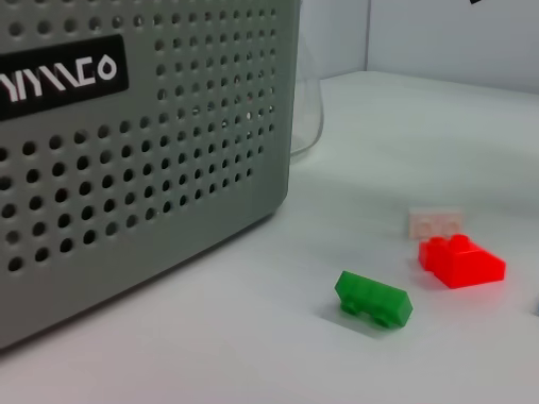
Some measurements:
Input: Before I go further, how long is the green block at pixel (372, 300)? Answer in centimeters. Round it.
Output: Probably 3 cm.
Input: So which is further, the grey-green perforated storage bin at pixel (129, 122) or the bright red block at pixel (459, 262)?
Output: The bright red block is farther.
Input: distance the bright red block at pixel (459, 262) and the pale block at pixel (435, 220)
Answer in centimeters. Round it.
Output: About 6 cm, straight-line.
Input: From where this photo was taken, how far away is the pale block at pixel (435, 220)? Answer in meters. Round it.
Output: I'd say 0.36 m.
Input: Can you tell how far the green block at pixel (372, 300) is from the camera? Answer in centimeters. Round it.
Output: Looks like 27 cm.
